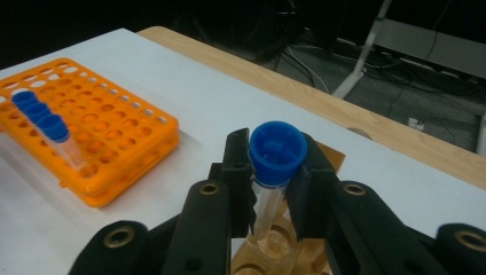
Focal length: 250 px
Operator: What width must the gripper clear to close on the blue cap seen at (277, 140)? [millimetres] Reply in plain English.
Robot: The estimated width of the blue cap seen at (277, 140) is 17 millimetres.
